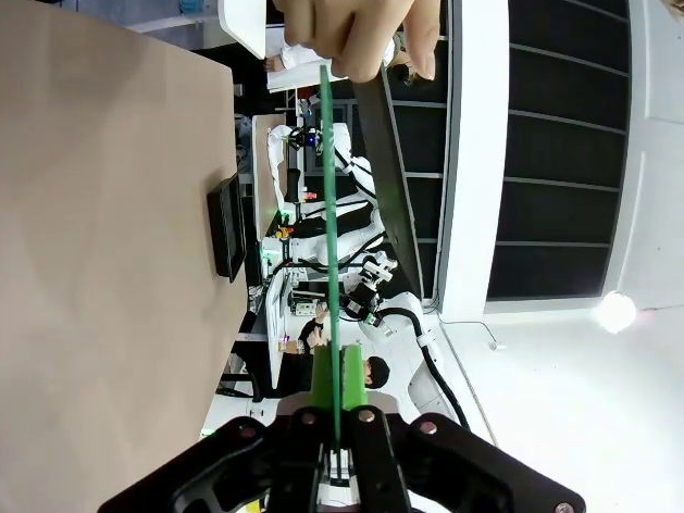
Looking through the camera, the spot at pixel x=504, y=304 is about 5.4 m away.
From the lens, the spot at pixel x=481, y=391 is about 3.9 m away.
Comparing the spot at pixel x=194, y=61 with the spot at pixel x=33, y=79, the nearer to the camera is the spot at pixel x=33, y=79.
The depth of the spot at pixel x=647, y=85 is 3.8 m.
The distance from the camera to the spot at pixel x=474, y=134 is 4.4 m.
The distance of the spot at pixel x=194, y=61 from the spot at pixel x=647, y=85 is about 5.8 m.
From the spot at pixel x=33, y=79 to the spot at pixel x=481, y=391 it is 4.4 m.
